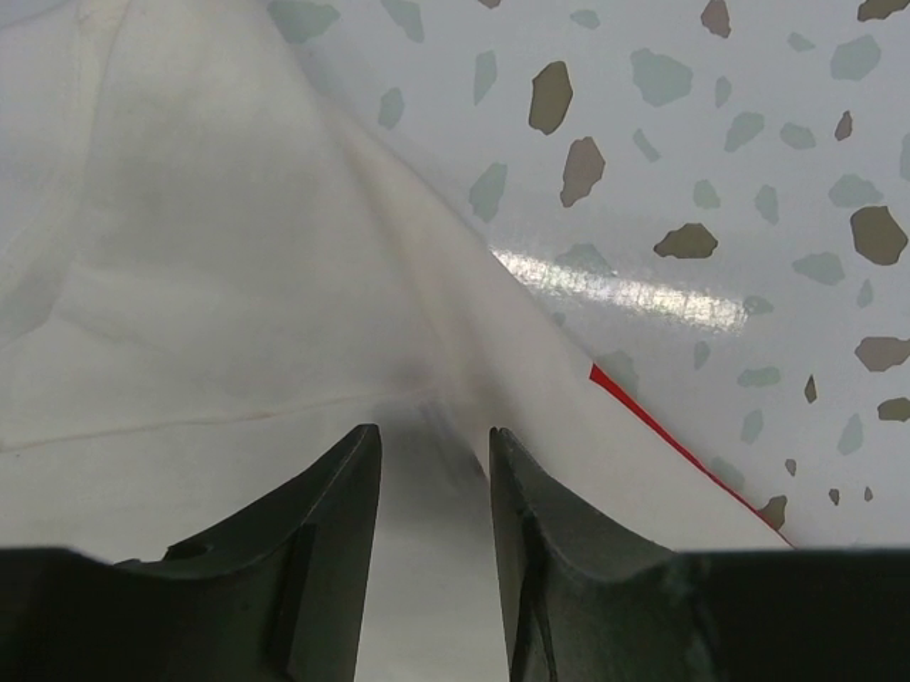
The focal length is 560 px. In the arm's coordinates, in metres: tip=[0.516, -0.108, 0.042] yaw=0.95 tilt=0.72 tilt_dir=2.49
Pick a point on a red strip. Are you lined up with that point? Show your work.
Red strip: at (599, 377)
Where the gripper would land if it went straight down: (434, 414)
Gap right in the image ≈ 0.051 m
Gap up in the image ≈ 0.012 m
Image right, in the arm's axes = (cos(yaw), sin(yaw)) = (cos(0.95), sin(0.95)) = (0.582, 0.813)
Image up, in the arm's axes = (-sin(yaw), cos(yaw)) = (-0.813, 0.582)
Move = gap right · image right + gap up · image up = 0.051 · (0.582, 0.813) + 0.012 · (-0.813, 0.582) = (0.020, 0.048) m
New position = tip + move = (0.516, -0.108) + (0.020, 0.048) = (0.536, -0.060) m
Length of the move = √(0.020² + 0.048²) = 0.052 m
Lined up (within 0.02 m)? 0.052 ≥ 0.02, so no
